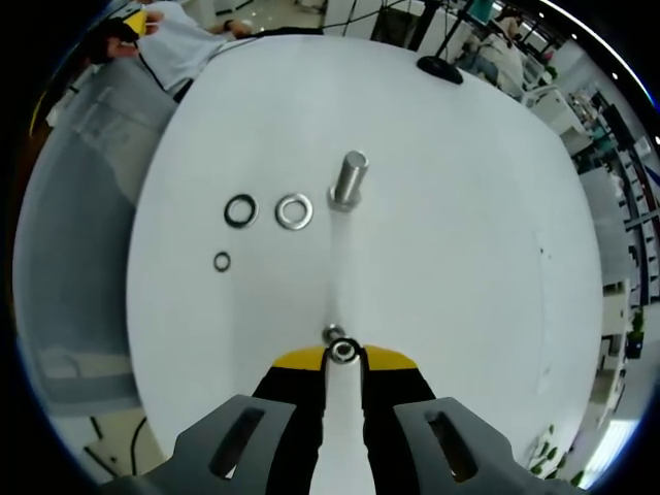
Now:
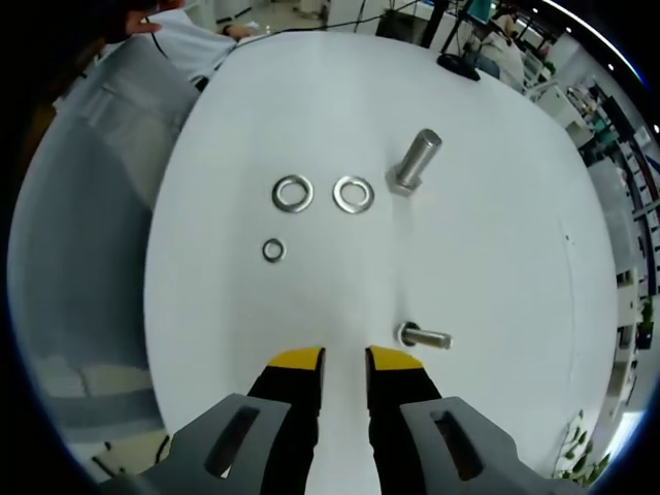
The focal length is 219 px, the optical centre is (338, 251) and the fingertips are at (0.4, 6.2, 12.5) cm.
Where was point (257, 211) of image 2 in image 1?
[210, 226]
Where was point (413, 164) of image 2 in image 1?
[347, 184]
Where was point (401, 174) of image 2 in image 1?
[338, 193]
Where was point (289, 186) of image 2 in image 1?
[239, 204]
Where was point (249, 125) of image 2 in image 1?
[211, 143]
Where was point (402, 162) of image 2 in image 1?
[337, 181]
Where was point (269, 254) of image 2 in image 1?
[219, 265]
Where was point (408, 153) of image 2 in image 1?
[341, 173]
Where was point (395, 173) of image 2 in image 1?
[333, 192]
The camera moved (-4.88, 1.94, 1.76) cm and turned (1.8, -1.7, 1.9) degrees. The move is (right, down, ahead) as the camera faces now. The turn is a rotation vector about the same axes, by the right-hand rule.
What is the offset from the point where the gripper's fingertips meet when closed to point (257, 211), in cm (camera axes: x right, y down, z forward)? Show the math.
In image 1: (210, 226)
Lens distortion: too large to triangulate
Estimated depth ≈ 17.1 cm
Right of the camera ≈ -6.7 cm
Down from the camera ≈ -3.3 cm
Offset = (right, down, depth) - fingertips = (-6.7, -3.3, 17.1) - (0.4, 6.2, 12.5) = (-7.1, -9.5, 4.6) cm
Between the fingers? no
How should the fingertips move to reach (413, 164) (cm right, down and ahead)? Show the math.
In image 1: (347, 184)
Lens distortion: too large to triangulate
Estimated depth ≈ 15.4 cm
Right of the camera ≈ 5.8 cm
Down from the camera ≈ -6.8 cm
Offset = (right, down, depth) - fingertips = (5.8, -6.8, 15.4) - (0.4, 6.2, 12.5) = (5.4, -13.0, 2.9) cm
Between the fingers? no
